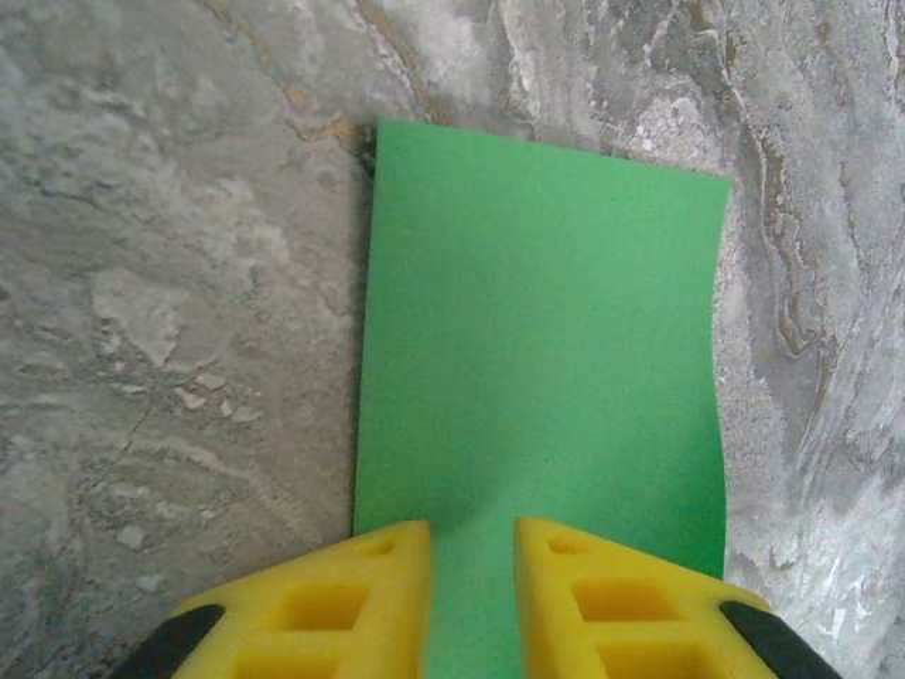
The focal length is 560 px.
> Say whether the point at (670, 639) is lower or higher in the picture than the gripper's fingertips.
The point at (670, 639) is lower in the picture.
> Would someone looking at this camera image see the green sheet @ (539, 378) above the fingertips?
Yes.
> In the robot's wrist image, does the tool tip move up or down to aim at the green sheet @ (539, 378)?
Up, as the camera sees it.
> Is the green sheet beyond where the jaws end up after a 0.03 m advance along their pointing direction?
No
